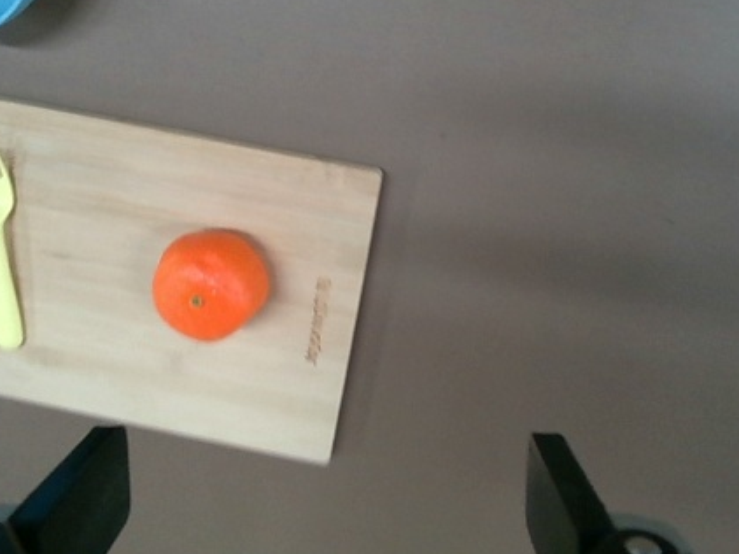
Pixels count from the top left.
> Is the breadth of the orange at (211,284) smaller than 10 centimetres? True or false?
True.
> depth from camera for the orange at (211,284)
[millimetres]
It's about 435 millimetres away.
